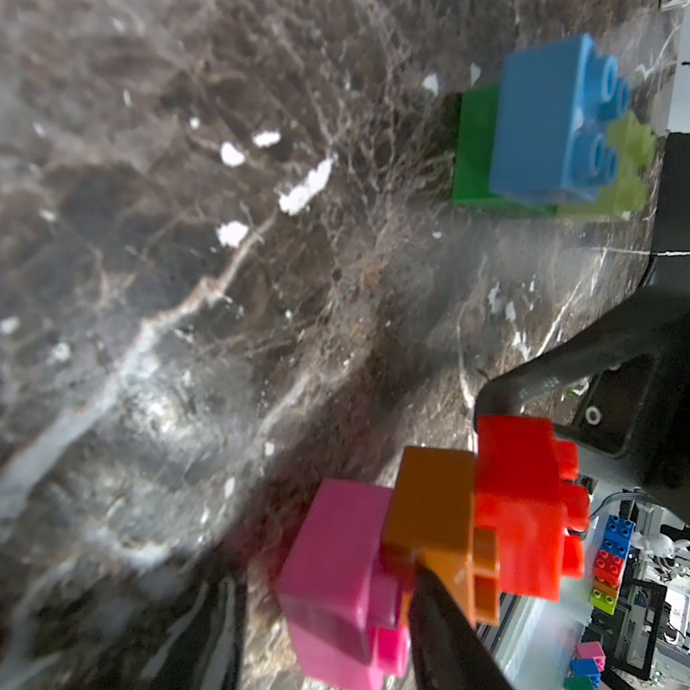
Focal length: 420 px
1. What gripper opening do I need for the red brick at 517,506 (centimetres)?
2.7
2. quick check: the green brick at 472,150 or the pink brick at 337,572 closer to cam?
pink brick
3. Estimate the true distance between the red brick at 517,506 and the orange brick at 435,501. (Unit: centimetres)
1.8
